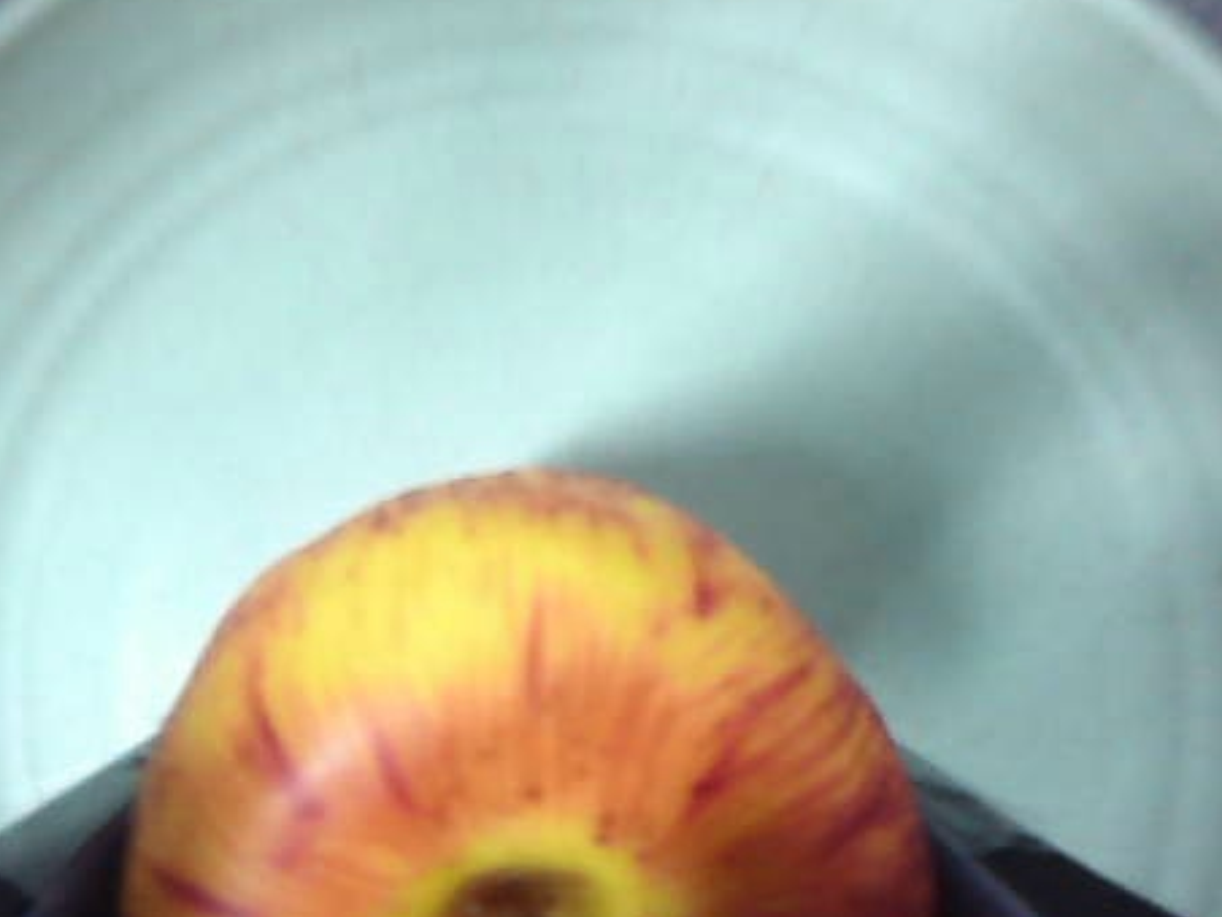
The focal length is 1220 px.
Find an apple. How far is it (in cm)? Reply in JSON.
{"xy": [525, 796], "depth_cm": 8.3}
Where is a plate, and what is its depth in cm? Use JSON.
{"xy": [447, 228], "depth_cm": 15.1}
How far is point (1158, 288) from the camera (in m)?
0.139
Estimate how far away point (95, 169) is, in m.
0.143
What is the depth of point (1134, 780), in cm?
14.3
